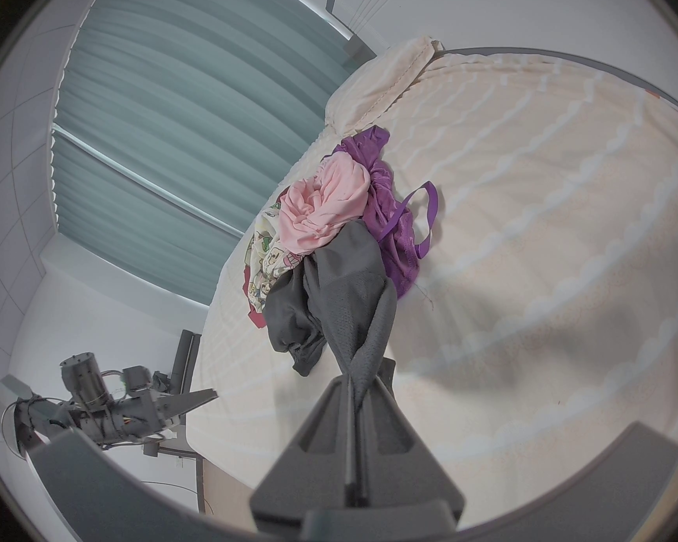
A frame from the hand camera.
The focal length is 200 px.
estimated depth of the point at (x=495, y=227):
16.7 centimeters
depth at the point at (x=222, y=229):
182.7 centimeters
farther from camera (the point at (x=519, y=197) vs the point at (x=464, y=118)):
the point at (x=464, y=118)
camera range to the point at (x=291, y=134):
131.3 centimeters
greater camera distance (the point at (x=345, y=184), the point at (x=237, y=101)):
the point at (x=237, y=101)
